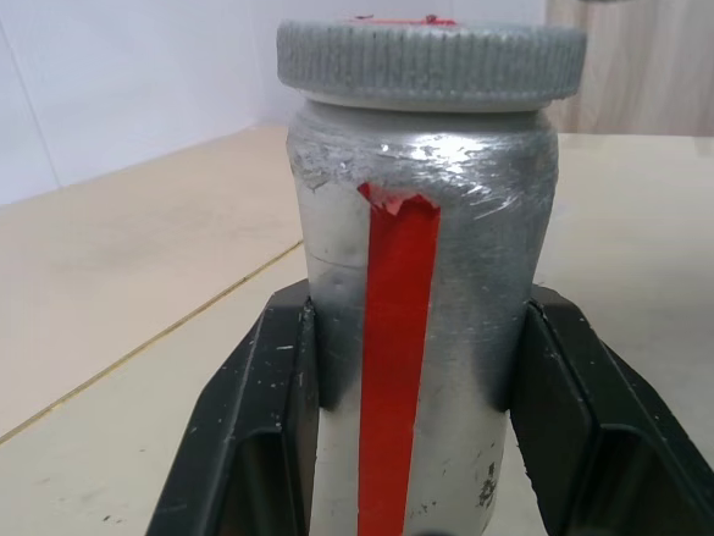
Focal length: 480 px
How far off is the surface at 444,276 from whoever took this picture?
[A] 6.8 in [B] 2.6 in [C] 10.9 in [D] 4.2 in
B
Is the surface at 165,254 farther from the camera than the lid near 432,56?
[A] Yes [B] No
A
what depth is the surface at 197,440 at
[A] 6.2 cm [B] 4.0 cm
A
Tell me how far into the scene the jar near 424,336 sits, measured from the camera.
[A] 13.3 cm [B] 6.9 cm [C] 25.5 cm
B
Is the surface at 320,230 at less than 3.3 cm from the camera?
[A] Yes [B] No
B
